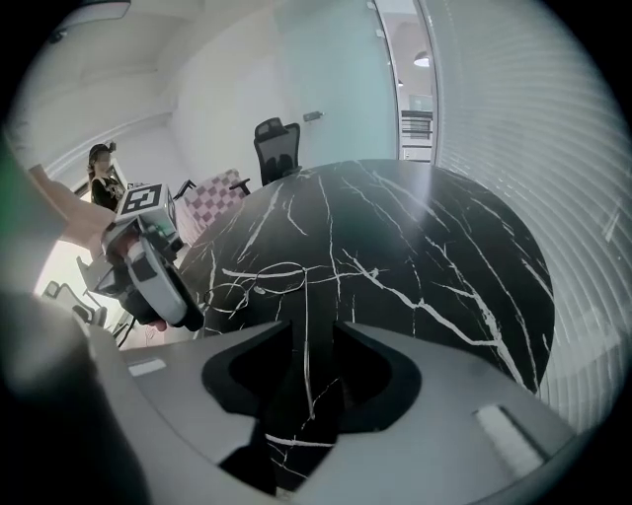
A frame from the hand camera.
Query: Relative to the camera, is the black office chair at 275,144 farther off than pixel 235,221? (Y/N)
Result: Y
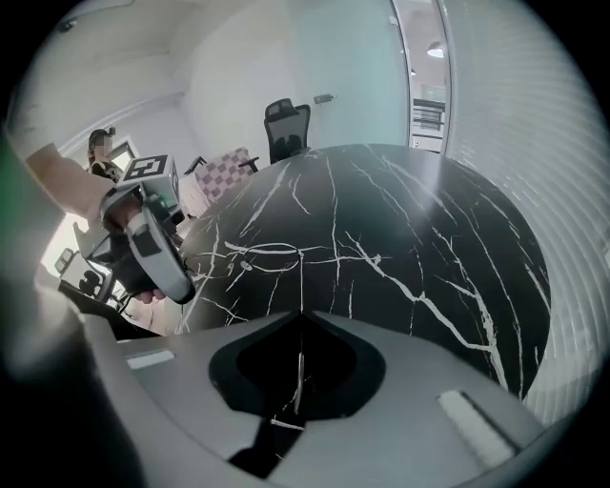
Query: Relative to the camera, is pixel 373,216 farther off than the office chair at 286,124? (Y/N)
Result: N
